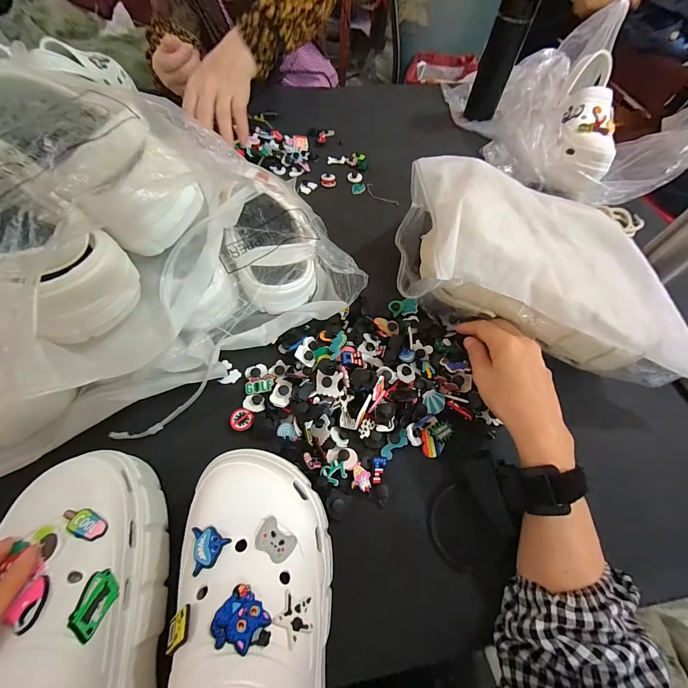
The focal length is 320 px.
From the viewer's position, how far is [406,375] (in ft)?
1.198

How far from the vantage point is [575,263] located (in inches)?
12.49

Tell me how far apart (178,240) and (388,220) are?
0.337 metres

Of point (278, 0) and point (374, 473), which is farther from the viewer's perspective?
point (278, 0)

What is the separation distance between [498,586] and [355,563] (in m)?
0.128

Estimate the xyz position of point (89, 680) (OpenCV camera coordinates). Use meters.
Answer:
(-0.146, 0.194, 0.184)

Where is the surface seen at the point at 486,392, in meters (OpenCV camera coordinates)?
(0.132, 0.045, 0.296)

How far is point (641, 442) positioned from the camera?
0.362 metres

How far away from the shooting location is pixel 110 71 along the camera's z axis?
560 millimetres

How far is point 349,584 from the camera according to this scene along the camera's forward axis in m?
0.285

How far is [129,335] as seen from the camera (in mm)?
308

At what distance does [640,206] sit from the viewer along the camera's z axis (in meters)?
0.563

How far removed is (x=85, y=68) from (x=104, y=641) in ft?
2.425

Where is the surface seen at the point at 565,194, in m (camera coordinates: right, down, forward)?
(0.373, -0.251, 0.537)

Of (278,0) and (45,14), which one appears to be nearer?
(278,0)

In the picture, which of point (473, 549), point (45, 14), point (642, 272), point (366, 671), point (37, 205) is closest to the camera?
point (37, 205)

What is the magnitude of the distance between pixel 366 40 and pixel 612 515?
283.5 centimetres

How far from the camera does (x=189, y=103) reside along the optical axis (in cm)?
40.8

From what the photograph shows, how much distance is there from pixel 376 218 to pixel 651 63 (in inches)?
64.90

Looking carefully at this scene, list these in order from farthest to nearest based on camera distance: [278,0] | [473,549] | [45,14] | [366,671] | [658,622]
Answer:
1. [45,14]
2. [658,622]
3. [278,0]
4. [473,549]
5. [366,671]

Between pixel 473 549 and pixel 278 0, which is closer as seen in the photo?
pixel 473 549

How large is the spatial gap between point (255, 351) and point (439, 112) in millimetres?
689

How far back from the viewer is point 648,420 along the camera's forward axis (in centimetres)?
36.6
